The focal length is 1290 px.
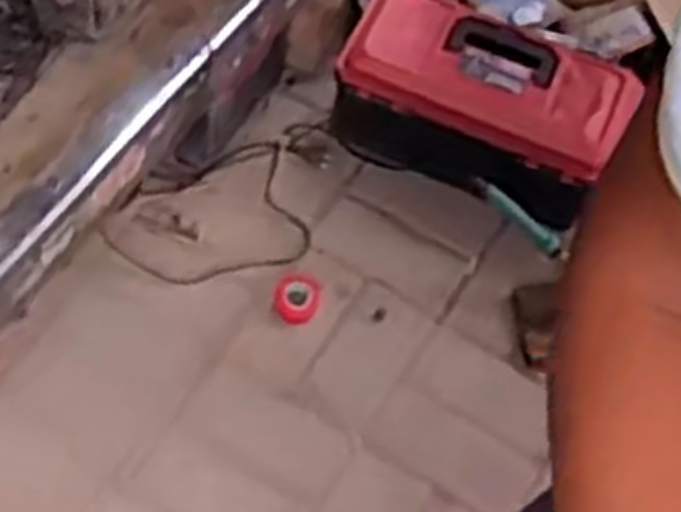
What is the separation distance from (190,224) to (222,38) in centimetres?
30.1

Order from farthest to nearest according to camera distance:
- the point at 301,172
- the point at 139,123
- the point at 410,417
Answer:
1. the point at 301,172
2. the point at 410,417
3. the point at 139,123

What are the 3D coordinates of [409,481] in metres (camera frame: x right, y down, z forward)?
(0.079, 0.262, 1.516)

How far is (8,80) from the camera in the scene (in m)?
1.396

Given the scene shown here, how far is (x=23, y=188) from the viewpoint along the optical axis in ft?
4.341

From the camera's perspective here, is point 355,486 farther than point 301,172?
No

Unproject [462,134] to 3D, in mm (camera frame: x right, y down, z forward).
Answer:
(154, -153, 1660)

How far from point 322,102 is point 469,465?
0.598 m

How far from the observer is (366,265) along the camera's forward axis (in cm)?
169.7

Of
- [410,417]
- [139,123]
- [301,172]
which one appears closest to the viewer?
[139,123]

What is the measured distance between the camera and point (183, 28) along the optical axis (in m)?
1.486

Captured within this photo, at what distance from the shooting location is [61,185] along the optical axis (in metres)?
1.330

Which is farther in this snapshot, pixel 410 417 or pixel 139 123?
pixel 410 417

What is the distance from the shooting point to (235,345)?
5.186 feet

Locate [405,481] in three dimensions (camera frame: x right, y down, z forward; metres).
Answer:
(0.075, 0.262, 1.516)

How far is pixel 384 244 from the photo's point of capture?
1719 millimetres

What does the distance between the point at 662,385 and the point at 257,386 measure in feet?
3.886

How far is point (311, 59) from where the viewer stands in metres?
1.838

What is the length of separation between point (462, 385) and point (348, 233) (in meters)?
0.271

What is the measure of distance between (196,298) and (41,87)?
1.267 ft

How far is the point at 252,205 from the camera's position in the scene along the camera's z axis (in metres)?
1.738

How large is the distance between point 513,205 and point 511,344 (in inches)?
6.92

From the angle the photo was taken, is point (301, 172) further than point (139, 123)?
Yes
